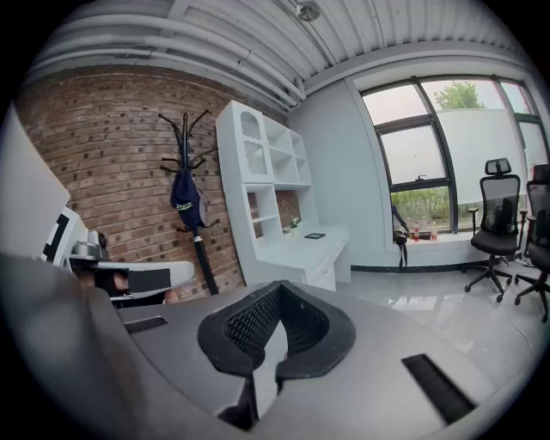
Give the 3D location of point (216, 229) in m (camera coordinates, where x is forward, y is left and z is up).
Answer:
(0.927, 0.489, -0.077)

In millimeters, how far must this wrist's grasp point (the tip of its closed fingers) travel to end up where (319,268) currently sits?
675

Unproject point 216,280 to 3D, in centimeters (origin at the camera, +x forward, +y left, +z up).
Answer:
(87.1, 49.4, -46.9)

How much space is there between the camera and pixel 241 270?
41.36 inches

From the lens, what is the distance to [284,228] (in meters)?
1.463

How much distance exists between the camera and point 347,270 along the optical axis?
1395 millimetres

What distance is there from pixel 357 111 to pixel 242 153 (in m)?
1.578

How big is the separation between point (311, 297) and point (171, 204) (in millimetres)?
719

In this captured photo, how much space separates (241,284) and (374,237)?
157.0 cm

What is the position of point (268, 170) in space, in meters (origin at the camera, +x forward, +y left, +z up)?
(0.947, 0.096, 0.367)

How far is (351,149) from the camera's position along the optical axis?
1376 mm

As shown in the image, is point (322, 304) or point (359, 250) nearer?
point (322, 304)

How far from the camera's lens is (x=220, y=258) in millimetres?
922

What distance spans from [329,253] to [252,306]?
86.0 centimetres

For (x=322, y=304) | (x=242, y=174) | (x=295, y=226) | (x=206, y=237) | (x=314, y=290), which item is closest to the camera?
(x=322, y=304)

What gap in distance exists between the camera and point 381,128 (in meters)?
1.280

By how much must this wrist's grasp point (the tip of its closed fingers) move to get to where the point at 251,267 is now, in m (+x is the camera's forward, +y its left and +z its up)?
(0.771, 0.205, -0.294)

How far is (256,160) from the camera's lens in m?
0.881

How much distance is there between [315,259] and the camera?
69.1cm

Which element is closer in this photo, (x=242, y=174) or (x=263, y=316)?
(x=263, y=316)

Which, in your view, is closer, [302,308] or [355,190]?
[302,308]

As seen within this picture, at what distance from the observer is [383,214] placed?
1.294 metres

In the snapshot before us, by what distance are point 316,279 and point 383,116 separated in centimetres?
221.4

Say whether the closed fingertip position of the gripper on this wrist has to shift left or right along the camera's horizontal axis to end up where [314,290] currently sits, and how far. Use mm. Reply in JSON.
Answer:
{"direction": "right", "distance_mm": 33}

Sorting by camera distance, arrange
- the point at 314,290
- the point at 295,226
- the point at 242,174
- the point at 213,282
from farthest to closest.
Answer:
the point at 295,226 → the point at 242,174 → the point at 213,282 → the point at 314,290

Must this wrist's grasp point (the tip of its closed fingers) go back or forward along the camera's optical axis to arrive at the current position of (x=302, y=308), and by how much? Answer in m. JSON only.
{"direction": "back", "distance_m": 0.028}

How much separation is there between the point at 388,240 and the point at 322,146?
1469 mm
